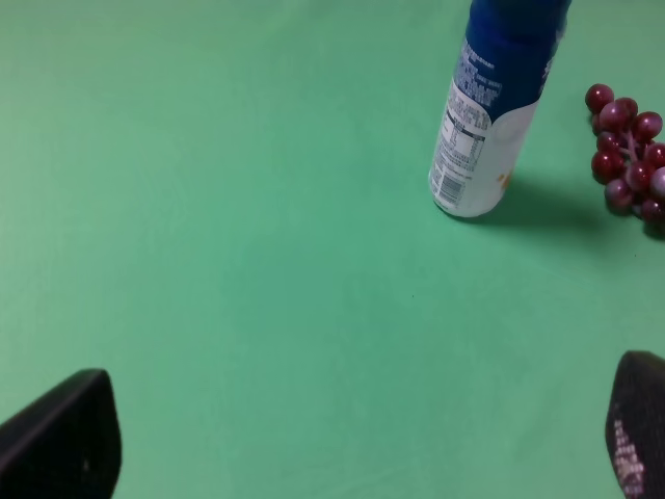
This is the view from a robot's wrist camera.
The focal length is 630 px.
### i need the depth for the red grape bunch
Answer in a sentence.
The red grape bunch lies at roughly 43.7 cm from the camera.

